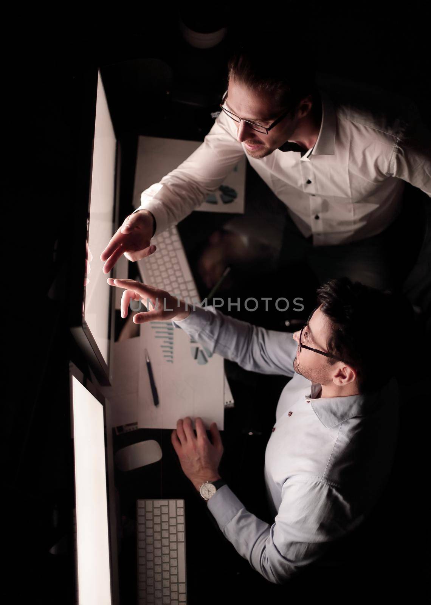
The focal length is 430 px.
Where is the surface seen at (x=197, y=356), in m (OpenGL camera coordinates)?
(-0.05, -0.16, -1.27)

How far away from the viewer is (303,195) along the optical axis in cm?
136

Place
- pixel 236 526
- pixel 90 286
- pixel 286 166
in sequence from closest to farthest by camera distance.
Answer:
pixel 90 286
pixel 236 526
pixel 286 166

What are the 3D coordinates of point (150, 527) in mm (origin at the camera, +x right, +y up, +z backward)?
(-165, -573, -1093)

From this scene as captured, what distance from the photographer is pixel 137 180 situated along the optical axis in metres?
1.39

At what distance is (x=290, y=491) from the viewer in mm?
988

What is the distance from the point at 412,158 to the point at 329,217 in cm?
33

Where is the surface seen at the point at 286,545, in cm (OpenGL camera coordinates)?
(16, -54, -96)

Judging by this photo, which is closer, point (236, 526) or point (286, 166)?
point (236, 526)

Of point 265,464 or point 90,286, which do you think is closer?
point 90,286

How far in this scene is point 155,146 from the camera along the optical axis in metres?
1.43

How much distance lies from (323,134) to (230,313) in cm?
58

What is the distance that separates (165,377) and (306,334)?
0.44 metres

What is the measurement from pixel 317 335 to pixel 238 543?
21.7 inches

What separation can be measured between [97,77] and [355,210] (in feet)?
2.67

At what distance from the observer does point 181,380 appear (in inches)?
48.4

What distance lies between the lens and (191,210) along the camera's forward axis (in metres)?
1.29

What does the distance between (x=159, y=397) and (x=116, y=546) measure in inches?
14.9

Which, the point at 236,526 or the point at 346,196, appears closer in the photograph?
the point at 236,526

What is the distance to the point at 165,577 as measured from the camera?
1.06 meters

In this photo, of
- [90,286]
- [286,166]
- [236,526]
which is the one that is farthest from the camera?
[286,166]

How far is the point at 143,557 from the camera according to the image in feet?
3.51

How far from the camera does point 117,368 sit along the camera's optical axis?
1.22m
